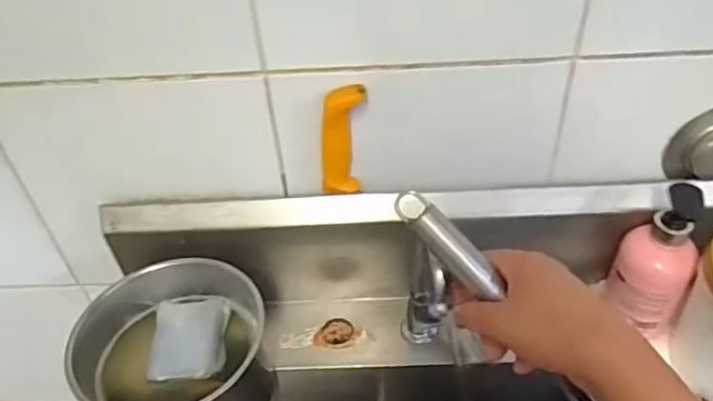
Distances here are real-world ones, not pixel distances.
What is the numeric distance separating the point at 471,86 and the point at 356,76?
0.398ft

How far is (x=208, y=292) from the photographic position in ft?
2.346

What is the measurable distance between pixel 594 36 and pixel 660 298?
1.525 ft

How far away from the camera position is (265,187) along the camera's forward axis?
706 mm

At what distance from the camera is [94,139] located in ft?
2.213

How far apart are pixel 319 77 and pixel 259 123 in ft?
0.276

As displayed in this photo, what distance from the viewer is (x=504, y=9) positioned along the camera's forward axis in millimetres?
595

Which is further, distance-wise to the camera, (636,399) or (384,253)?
(384,253)

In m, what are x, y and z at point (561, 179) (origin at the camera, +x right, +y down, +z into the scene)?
(0.236, -0.024, 0.692)

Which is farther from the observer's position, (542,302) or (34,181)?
(34,181)

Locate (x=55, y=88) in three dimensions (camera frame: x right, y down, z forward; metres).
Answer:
(-0.309, -0.114, 0.633)

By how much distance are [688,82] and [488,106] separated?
0.207 m

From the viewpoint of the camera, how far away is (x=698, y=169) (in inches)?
26.22

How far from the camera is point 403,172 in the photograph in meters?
0.696

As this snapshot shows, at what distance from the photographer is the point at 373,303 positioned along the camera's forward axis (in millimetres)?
757

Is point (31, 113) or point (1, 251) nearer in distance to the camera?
point (31, 113)

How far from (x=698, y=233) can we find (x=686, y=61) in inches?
7.07

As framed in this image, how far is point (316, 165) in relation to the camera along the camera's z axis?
0.689 metres

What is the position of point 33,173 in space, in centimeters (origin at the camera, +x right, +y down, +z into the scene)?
(-37.2, -3.0, 70.4)

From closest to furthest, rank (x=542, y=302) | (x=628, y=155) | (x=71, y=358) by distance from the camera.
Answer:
(x=542, y=302)
(x=71, y=358)
(x=628, y=155)

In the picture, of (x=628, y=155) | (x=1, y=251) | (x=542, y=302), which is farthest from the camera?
(x=1, y=251)

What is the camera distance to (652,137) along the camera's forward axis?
66.7 cm

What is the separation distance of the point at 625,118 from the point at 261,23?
0.393 metres
